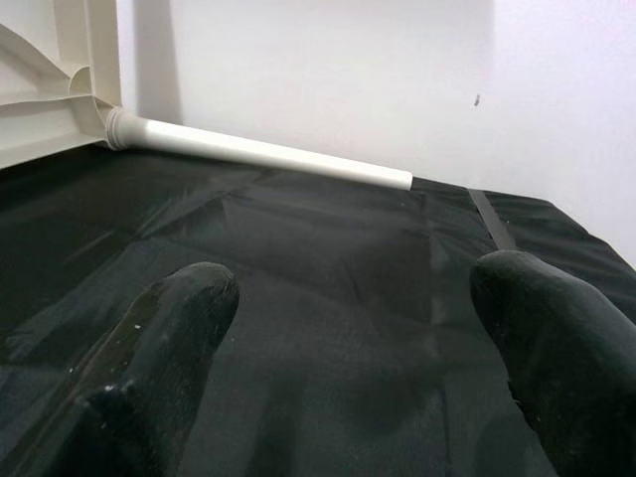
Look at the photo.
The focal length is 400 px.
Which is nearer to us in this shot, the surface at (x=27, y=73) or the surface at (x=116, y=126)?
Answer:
surface at (x=27, y=73)
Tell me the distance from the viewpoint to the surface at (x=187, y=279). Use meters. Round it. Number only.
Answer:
0.08
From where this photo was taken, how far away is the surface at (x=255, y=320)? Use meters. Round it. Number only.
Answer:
0.23
